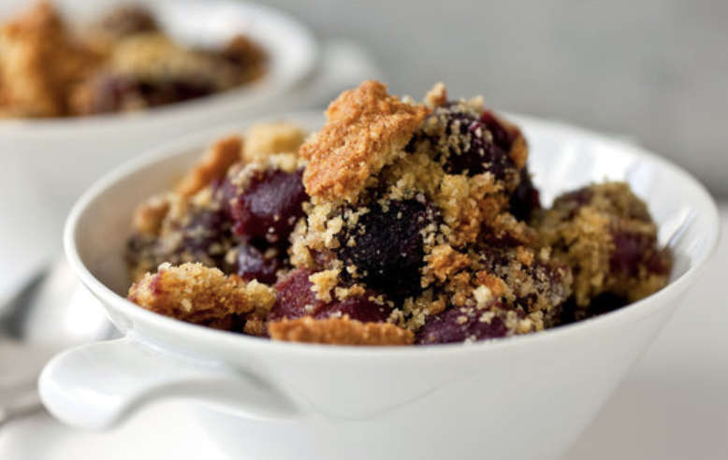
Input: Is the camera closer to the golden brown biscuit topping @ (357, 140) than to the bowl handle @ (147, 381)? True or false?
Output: false
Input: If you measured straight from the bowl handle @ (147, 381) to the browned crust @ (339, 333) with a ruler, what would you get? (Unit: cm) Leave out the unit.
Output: 3.8
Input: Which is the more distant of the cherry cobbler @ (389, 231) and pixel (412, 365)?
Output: cherry cobbler @ (389, 231)
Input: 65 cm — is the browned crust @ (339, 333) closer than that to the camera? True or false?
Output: true
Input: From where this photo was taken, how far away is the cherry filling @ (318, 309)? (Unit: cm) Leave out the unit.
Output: 28.1
